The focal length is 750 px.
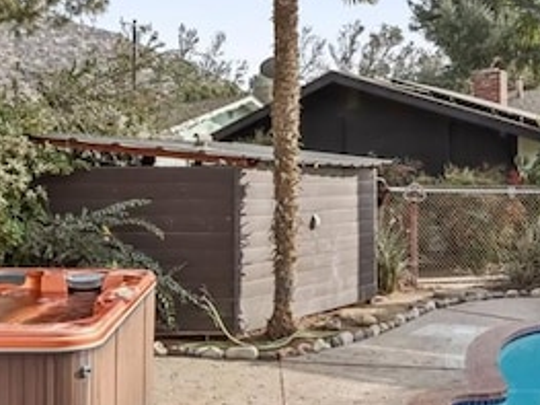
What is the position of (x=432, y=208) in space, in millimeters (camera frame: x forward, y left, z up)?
(12682, -2772, -104)

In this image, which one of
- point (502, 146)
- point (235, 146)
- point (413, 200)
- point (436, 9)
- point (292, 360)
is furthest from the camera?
point (436, 9)

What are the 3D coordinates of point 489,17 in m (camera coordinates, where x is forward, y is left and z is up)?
(28.52, -8.48, 7.13)

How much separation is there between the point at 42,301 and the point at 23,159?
89.1 inches

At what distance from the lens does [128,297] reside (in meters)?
4.62

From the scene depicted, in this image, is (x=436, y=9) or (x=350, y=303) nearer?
(x=350, y=303)

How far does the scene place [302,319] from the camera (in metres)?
8.66

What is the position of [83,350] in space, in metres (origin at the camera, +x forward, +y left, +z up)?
(3.61, 0.90, -0.71)

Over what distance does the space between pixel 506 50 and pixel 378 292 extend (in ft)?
67.0

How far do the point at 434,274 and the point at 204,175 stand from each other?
19.0ft

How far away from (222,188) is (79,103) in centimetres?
618

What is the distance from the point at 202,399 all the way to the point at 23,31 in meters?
11.2

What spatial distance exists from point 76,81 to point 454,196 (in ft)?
22.7

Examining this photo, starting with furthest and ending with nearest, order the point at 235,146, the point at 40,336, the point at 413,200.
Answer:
1. the point at 413,200
2. the point at 235,146
3. the point at 40,336

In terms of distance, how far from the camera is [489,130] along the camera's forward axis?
15.7 meters

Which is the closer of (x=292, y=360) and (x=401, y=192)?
(x=292, y=360)

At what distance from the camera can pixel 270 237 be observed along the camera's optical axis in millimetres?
8202

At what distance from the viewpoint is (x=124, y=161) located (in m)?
8.39

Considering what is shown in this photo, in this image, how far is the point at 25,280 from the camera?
5869mm

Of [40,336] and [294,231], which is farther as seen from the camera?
[294,231]

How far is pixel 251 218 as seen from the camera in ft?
25.9

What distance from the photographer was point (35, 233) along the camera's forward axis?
750 cm

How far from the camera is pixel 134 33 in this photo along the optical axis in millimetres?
21176
